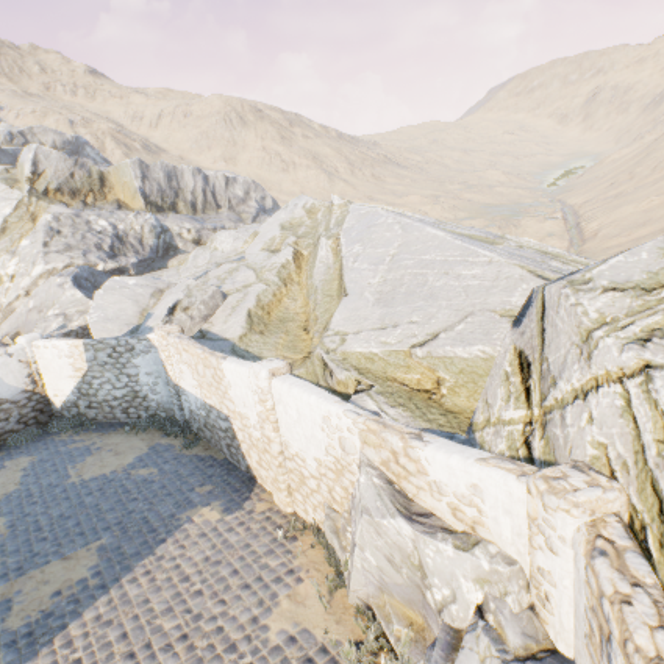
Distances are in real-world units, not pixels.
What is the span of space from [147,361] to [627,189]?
60397 mm

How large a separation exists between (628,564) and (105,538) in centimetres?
1016

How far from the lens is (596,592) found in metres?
4.13

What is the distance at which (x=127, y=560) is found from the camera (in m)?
9.83

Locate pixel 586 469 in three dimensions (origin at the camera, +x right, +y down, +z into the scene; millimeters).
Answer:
(2598, 1407, 5077)

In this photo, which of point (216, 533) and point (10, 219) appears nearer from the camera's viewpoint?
point (216, 533)

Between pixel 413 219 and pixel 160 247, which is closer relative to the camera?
pixel 413 219

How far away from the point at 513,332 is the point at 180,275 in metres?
20.0

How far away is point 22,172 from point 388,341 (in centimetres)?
3391

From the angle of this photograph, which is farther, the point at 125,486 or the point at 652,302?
the point at 125,486

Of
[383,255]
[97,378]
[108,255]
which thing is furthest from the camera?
[108,255]

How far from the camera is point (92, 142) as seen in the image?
69.3 meters

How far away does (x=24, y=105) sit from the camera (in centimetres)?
7671

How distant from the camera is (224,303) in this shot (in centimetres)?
1854

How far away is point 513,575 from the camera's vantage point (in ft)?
18.3

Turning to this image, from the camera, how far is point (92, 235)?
28.3 metres

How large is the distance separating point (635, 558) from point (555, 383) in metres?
2.99

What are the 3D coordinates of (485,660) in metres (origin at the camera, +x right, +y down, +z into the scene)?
(1.56, 3.34, 5.02)

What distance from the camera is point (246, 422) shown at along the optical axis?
11.5 meters

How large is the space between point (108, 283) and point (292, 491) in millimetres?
14679

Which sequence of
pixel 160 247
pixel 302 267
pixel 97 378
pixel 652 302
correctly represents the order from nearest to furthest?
pixel 652 302 < pixel 97 378 < pixel 302 267 < pixel 160 247

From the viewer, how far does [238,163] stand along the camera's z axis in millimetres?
76269

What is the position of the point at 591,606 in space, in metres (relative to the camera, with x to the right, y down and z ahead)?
(2.25, 2.39, 4.29)
